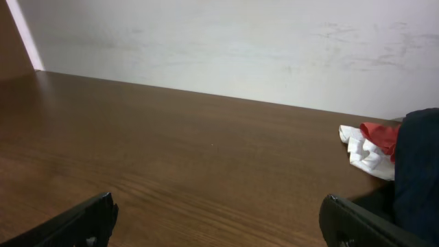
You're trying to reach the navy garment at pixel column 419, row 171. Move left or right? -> Right.
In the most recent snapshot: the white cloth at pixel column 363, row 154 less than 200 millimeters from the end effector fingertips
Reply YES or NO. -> NO.
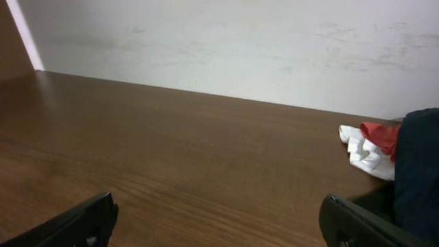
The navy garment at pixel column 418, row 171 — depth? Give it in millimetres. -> Roughly 301 millimeters.
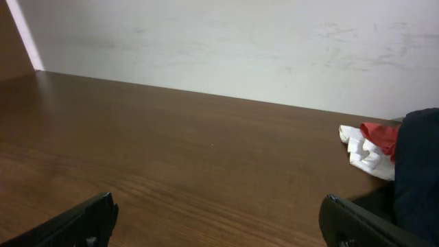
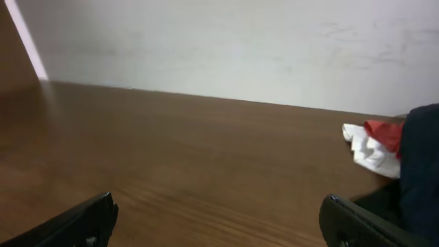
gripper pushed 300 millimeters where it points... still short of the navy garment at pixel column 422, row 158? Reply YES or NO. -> NO.
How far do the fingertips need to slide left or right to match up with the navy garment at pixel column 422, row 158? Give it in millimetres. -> Right 284 millimeters.
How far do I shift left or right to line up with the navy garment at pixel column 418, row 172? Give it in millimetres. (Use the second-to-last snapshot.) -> Right 272 millimeters.
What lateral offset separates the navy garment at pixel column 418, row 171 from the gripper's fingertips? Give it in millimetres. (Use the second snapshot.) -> Right 273 millimeters.
